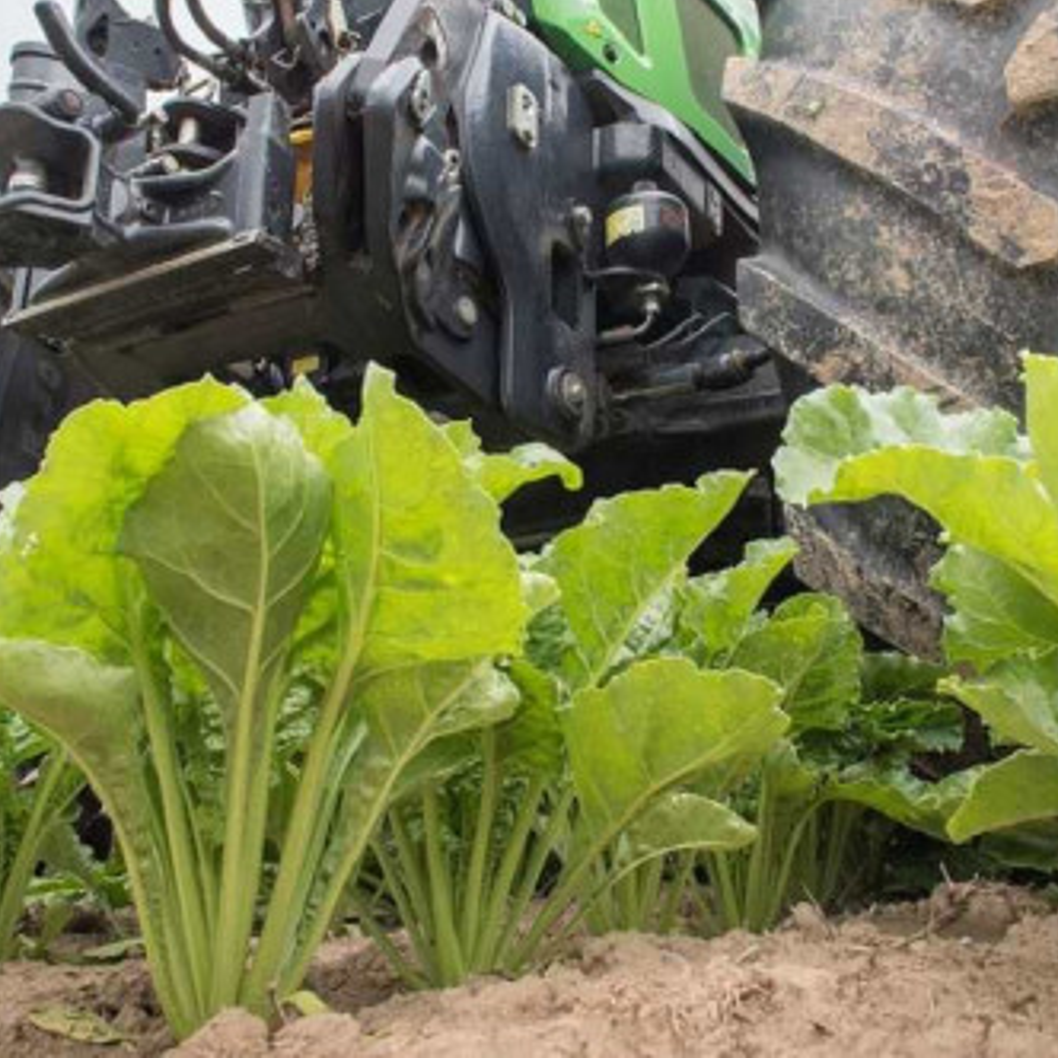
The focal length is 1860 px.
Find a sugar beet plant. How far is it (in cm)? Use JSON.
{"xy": [250, 651], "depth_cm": 99.8}
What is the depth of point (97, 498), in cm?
96.7
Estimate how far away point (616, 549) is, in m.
1.171
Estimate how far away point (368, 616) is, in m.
0.986
